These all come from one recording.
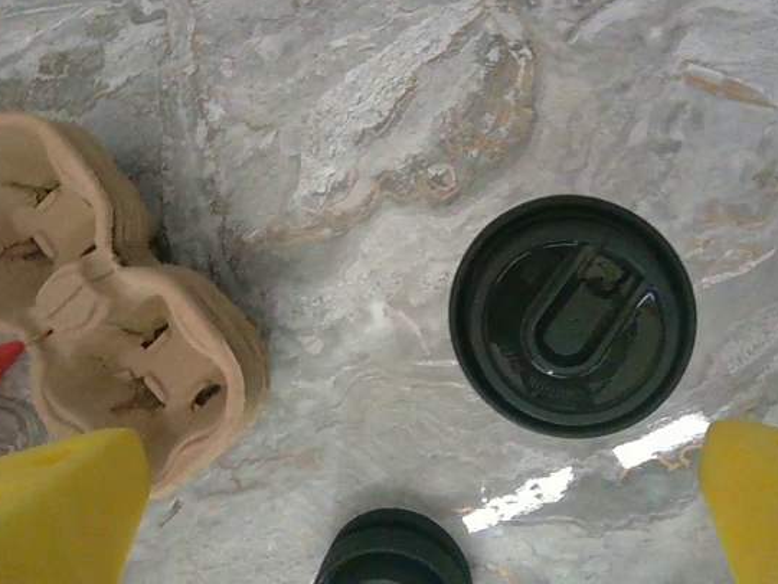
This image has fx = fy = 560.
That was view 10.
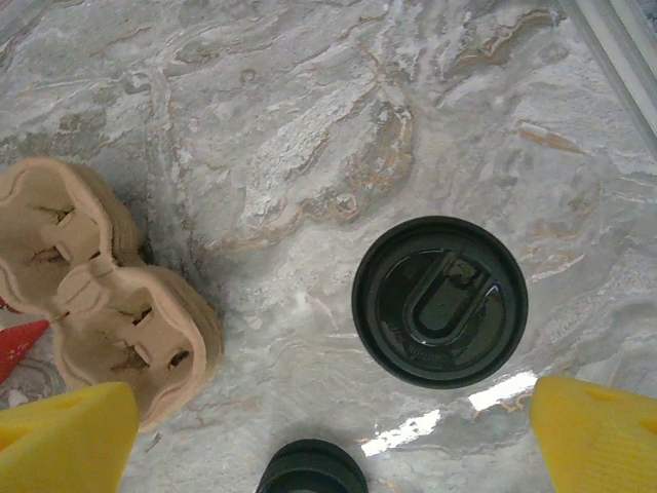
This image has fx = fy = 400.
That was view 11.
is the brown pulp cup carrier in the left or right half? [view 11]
Left.
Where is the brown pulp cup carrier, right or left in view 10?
Left.
